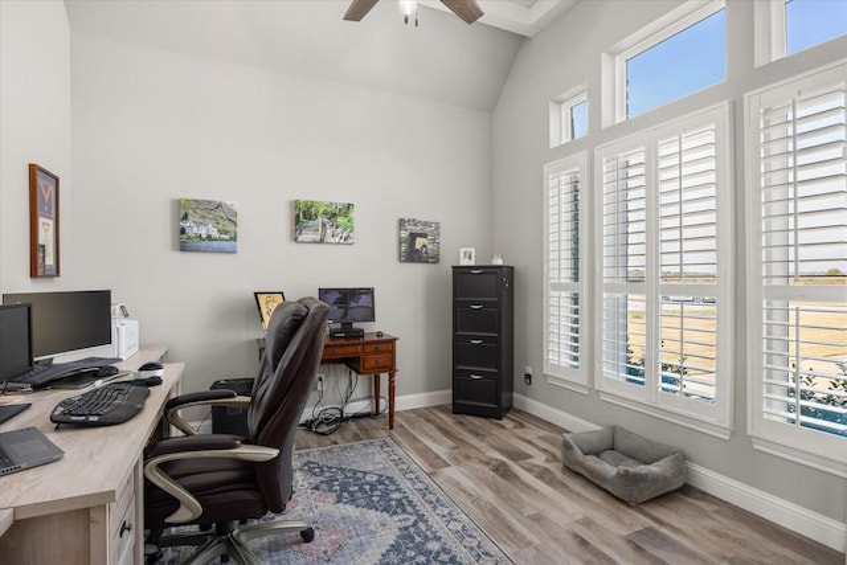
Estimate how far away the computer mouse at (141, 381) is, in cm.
206.2
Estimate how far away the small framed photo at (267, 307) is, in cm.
345.5
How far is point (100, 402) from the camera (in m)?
1.604
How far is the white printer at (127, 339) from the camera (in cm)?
269.8
